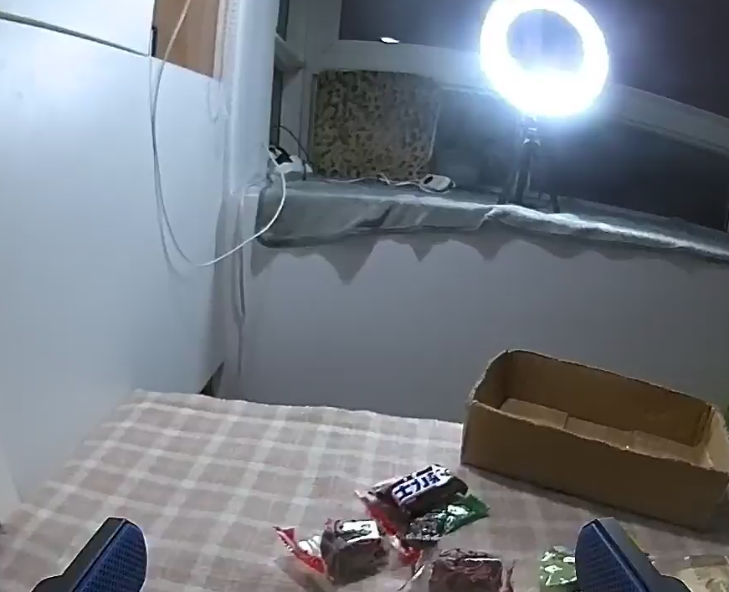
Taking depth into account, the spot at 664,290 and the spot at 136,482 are 951 millimetres apart.
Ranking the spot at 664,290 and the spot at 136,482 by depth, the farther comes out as the spot at 664,290.
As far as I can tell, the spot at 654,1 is 1408 millimetres from the camera.
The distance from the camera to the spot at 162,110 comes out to 605 millimetres.
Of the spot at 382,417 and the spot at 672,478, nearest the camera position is the spot at 672,478.
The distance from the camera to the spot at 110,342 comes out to 516 millimetres.
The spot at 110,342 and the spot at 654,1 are 1941 millimetres apart.
